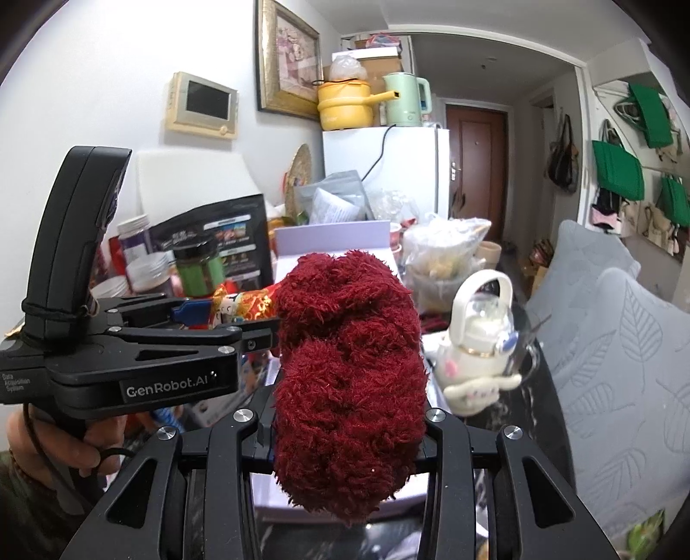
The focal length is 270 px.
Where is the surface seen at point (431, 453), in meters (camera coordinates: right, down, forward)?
(0.026, 0.046, 0.064)

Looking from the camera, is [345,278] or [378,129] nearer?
[345,278]

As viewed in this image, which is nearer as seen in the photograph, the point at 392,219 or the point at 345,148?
the point at 392,219

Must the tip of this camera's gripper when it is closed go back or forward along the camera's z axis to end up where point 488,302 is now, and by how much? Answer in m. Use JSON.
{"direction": "forward", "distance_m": 0.142}

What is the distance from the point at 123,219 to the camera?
1.183 feet

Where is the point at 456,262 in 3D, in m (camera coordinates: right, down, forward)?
(0.231, -0.063, 0.486)

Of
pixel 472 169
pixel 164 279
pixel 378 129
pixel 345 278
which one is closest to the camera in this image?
pixel 345 278

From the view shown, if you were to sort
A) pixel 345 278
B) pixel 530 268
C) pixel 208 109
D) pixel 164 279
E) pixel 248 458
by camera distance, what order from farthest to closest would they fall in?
pixel 530 268 → pixel 208 109 → pixel 164 279 → pixel 345 278 → pixel 248 458

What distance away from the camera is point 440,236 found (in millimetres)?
467

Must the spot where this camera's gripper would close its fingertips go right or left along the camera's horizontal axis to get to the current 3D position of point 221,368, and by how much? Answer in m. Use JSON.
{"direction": "left", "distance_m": 0.047}

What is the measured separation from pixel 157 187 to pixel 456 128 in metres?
3.818

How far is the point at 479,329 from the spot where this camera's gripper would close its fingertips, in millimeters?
202

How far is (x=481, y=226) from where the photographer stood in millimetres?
448

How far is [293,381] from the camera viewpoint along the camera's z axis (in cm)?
7.2

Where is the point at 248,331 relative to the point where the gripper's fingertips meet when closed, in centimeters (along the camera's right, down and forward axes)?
(-5.1, -1.6, 0.8)

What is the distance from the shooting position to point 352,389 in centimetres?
7.0

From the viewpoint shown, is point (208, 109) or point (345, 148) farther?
point (345, 148)

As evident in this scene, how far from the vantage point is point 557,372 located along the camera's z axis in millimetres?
387

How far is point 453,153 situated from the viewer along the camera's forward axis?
3.106 metres

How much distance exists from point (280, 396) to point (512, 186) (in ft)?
12.866

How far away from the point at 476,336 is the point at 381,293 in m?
0.225

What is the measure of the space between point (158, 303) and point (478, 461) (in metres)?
0.191

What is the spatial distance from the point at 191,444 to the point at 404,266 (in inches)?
19.42

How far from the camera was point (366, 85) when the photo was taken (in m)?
0.803

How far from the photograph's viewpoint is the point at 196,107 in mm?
431

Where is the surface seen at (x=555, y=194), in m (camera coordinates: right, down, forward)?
(1.941, -0.901, 1.677)
